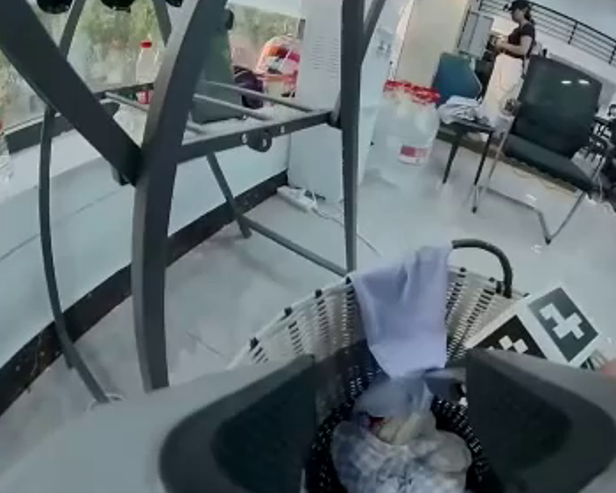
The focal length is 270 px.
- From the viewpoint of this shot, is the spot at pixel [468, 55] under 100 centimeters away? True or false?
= false
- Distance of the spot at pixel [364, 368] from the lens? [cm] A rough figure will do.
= 42
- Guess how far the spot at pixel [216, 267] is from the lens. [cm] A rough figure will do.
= 87
